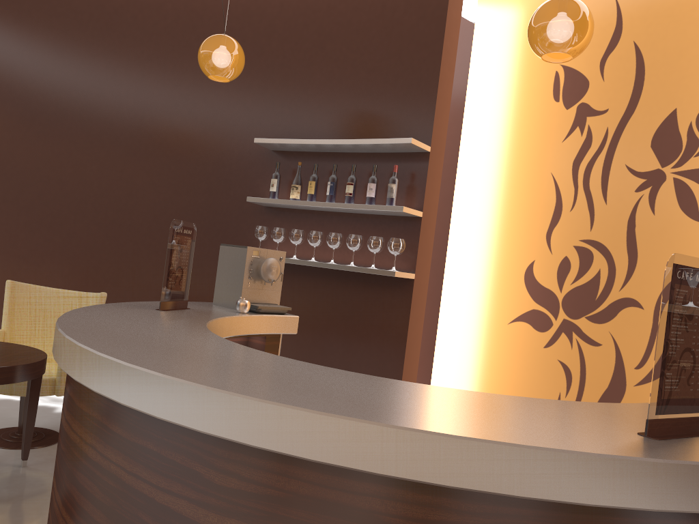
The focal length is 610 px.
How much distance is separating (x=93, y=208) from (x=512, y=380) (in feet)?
12.2

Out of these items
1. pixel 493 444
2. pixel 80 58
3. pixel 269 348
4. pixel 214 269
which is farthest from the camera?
pixel 80 58

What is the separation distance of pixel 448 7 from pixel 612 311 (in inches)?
90.5

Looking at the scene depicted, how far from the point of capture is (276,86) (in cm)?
479

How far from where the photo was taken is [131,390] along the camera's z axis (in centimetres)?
142

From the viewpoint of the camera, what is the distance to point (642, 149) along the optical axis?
151 inches

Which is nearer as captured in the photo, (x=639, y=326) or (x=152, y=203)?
(x=639, y=326)

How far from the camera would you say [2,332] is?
416cm

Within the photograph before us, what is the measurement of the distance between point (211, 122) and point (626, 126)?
10.3 feet

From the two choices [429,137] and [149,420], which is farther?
[429,137]

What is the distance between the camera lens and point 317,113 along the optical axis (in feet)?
15.2

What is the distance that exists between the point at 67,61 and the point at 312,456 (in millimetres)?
5161

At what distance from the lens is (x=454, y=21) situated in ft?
13.8

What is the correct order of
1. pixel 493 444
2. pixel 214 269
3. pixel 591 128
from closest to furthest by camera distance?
pixel 493 444 < pixel 591 128 < pixel 214 269

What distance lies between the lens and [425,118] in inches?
163

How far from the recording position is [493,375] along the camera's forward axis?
446 cm

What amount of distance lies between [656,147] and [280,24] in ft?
9.56

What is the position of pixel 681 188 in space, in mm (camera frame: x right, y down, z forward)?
(2003, -443, 3651)

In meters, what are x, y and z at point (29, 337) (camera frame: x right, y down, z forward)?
(-2.27, 0.54, 4.30)

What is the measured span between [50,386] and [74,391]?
2382 mm

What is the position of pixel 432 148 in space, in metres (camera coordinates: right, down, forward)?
(0.56, -0.77, 4.11)

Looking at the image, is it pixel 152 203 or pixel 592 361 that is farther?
pixel 152 203

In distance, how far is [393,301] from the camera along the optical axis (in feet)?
13.7
